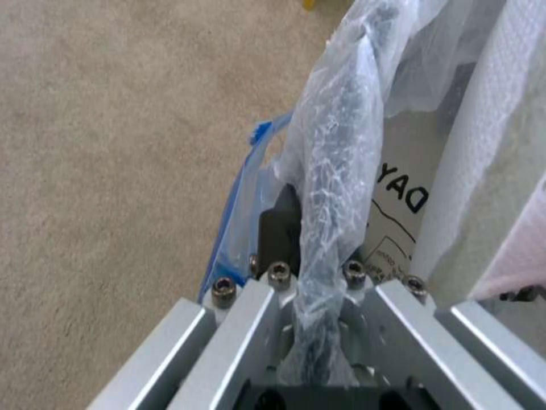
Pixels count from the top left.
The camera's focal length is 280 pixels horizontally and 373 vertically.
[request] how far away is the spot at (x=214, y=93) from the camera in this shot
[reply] Approximately 20.9 in.
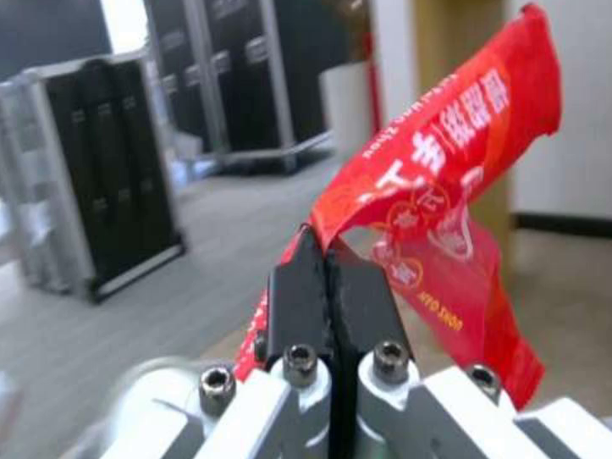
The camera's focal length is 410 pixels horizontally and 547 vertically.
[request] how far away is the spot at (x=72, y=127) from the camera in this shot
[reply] Approximately 58.4 in.
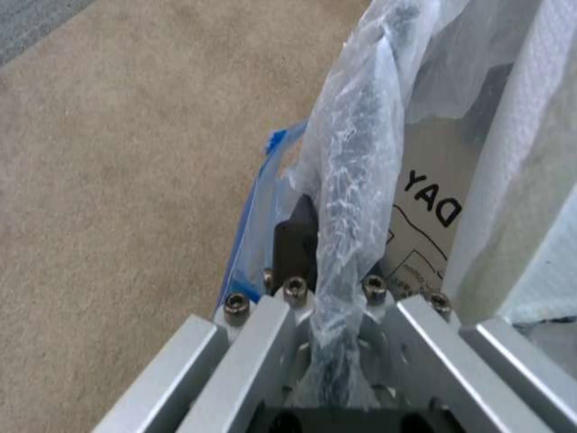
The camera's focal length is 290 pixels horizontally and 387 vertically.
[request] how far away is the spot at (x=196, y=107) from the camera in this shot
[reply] Approximately 19.8 in.
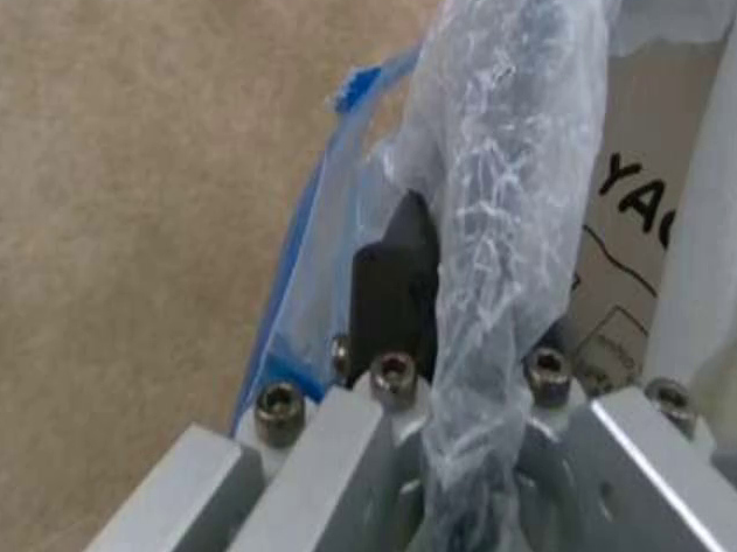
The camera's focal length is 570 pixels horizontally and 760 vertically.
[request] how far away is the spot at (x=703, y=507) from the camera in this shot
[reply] Approximately 2.8 in.
